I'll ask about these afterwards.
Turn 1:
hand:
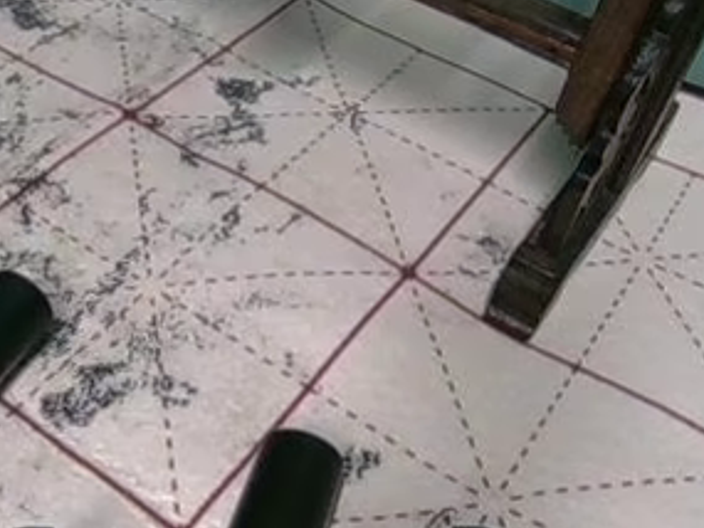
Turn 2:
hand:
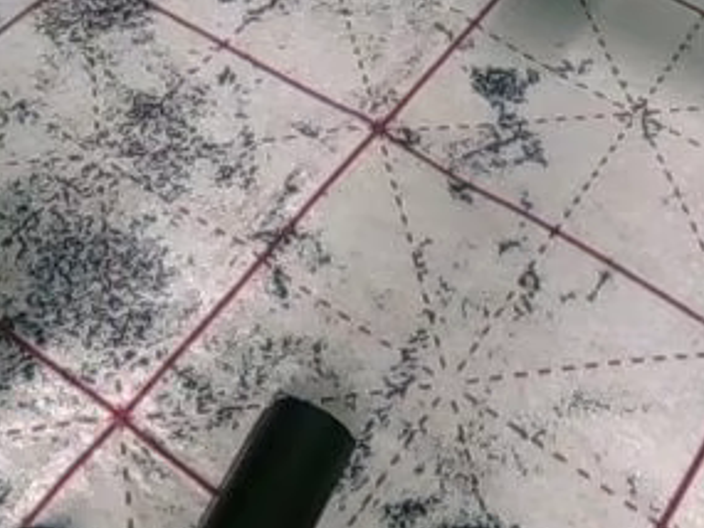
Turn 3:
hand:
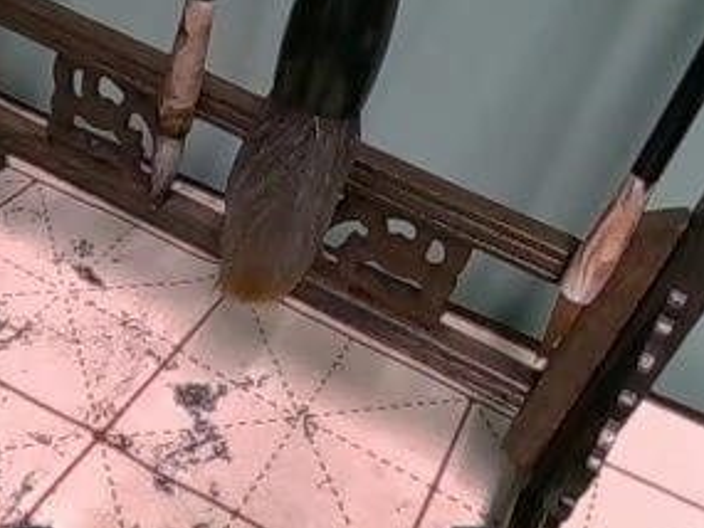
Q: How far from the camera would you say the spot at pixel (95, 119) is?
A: Maybe 12.0 inches.
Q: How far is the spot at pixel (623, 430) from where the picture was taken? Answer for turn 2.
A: It's roughly 8.5 inches from the lens.
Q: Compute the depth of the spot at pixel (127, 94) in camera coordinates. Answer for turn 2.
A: Roughly 9.6 inches from the viewpoint.
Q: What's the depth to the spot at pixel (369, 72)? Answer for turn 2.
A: 10.3 inches from the camera.
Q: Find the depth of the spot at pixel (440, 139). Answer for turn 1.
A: Its depth is about 12.4 inches.
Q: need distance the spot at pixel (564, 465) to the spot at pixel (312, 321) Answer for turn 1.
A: Best guess: 2.7 inches.
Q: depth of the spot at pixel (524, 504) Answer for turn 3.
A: Roughly 11.7 inches.
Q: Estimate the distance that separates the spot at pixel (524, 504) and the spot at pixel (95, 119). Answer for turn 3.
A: My estimate is 7.0 inches.
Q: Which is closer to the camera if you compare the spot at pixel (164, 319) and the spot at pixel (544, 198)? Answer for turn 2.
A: The spot at pixel (164, 319).
